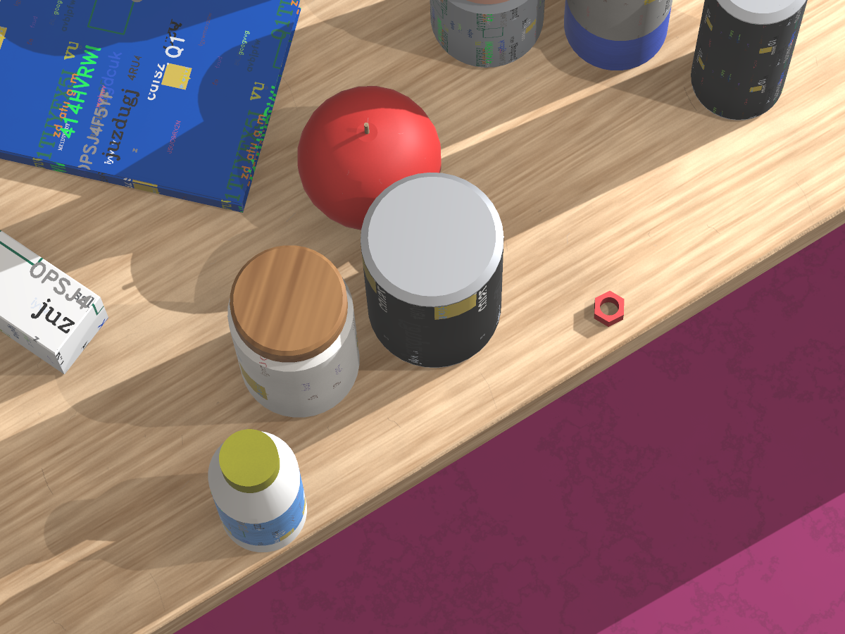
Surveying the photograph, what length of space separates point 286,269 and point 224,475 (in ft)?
0.37

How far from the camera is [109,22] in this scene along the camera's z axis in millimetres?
1501

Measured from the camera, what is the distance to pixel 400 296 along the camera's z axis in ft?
4.41

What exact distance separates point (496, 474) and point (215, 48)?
37.43 inches

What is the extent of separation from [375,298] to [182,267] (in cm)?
14.2

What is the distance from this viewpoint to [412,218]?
1.35m

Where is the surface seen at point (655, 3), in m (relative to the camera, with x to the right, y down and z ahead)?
(0.127, -0.171, 1.429)

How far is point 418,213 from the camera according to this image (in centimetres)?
135.4

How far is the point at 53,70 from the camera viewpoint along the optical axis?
1.49 metres

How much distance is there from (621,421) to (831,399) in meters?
0.19

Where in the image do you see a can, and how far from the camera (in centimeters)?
[433, 269], 134.4 centimeters

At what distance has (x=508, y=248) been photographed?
146.5 cm

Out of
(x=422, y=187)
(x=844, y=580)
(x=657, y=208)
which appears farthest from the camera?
(x=844, y=580)

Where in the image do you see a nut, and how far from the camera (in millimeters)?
(611, 299), 1448 millimeters

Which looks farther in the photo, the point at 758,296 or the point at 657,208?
the point at 758,296

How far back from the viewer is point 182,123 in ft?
4.86

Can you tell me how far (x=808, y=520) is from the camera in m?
2.36

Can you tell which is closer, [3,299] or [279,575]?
[3,299]

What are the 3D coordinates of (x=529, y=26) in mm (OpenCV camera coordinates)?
(60, -162, 1466)
